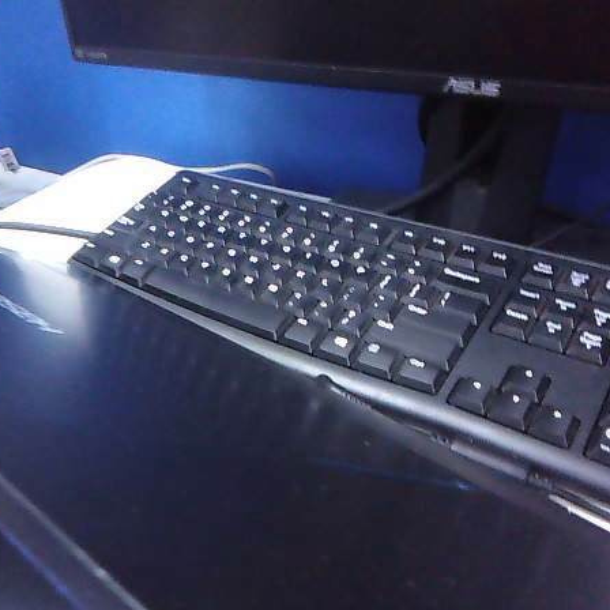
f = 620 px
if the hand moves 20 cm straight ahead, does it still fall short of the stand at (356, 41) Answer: yes
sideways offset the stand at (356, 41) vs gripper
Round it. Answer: 8 cm right
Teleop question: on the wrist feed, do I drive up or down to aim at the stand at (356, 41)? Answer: up
